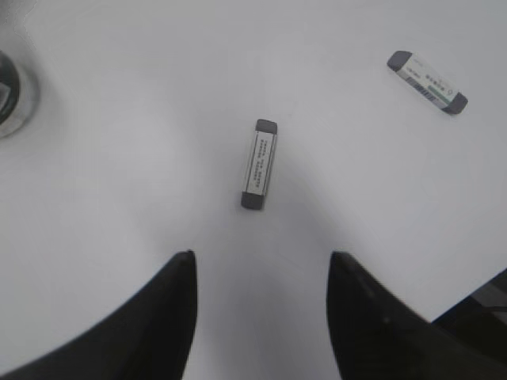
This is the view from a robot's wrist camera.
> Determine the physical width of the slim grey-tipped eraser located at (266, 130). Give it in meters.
About 0.016 meters, judging by the image.
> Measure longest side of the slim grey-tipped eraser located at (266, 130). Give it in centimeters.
6.6 centimeters end to end.
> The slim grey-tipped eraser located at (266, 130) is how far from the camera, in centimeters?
Somewhere near 27.8 centimeters.
